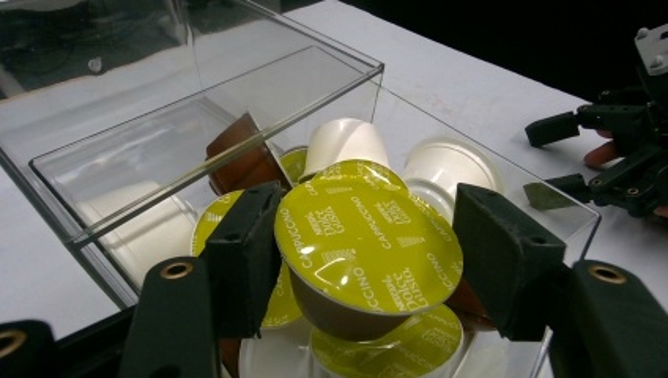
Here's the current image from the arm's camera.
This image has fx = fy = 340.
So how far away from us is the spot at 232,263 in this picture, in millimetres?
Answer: About 68 mm.
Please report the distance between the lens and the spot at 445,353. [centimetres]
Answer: The spot at 445,353 sits about 11.3 cm away.
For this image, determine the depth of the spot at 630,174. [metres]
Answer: Estimated at 0.251 m.
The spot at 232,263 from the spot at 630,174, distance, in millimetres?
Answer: They're about 304 mm apart.
